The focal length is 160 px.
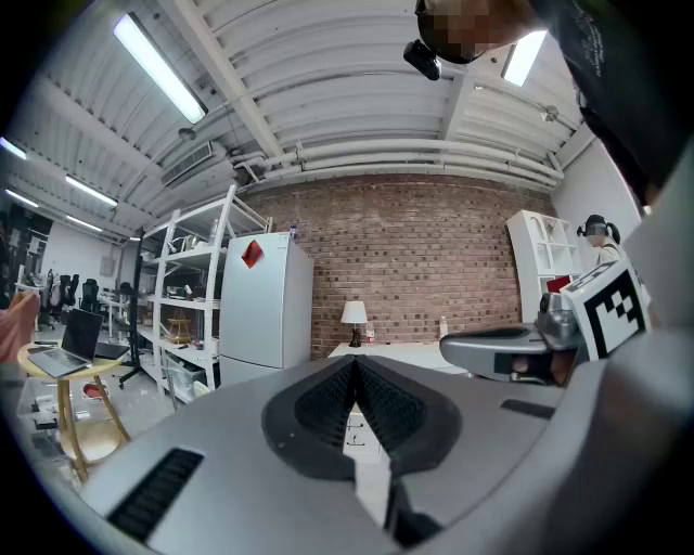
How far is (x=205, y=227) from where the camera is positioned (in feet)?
4.458

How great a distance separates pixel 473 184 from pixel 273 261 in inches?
88.95

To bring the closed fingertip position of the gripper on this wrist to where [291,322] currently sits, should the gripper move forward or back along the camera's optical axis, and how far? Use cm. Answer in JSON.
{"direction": "forward", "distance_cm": 88.9}

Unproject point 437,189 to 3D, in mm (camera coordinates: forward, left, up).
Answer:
(1559, -980, 965)

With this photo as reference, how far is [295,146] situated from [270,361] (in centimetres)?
223.9

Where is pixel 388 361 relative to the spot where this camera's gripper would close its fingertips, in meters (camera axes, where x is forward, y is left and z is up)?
(-0.016, -0.017, 0.000)

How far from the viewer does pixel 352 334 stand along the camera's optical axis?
1389 mm

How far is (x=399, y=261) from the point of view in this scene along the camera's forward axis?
1461 mm

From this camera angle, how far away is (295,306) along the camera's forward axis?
107.7 centimetres

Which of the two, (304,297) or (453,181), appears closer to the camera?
(304,297)

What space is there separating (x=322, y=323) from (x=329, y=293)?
0.285m

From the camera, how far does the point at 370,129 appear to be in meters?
1.446

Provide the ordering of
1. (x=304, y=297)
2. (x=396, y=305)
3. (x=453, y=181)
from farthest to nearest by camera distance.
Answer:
(x=453, y=181) > (x=396, y=305) > (x=304, y=297)

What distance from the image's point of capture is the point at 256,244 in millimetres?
973

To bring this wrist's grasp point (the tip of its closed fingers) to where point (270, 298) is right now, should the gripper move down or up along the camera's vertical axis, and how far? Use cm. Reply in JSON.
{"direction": "down", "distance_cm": 8.3}

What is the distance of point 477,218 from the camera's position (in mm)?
1437

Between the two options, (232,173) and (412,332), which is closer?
(412,332)

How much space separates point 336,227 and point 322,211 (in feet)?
0.833

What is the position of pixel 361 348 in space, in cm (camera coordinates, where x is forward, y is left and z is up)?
(117.0, -9.4, -55.0)

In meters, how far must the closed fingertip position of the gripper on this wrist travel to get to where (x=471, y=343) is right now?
0.106

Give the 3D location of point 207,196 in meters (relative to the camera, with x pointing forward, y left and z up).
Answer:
(1.800, 2.065, 1.159)

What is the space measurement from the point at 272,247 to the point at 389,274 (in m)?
0.993

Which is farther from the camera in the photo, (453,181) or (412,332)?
(453,181)

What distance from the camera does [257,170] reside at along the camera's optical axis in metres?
1.577

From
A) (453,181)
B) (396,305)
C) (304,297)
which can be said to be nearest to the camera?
(304,297)

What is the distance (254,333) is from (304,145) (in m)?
2.066

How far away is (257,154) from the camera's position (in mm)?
1435
